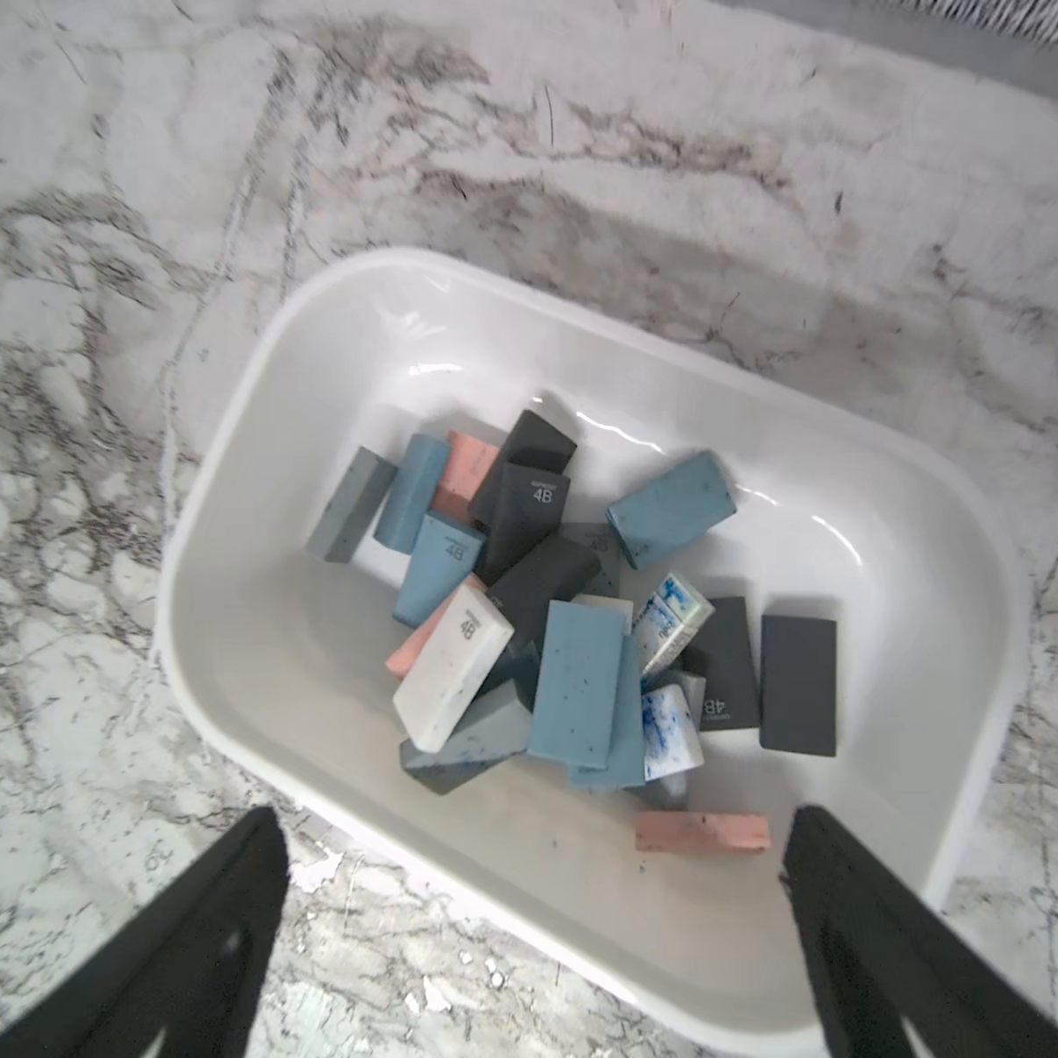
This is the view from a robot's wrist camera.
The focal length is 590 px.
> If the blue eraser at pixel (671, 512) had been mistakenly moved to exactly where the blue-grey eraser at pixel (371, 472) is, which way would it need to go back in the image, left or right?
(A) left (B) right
B
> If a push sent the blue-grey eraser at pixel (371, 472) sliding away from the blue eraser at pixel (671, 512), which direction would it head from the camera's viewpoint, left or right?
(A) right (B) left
B
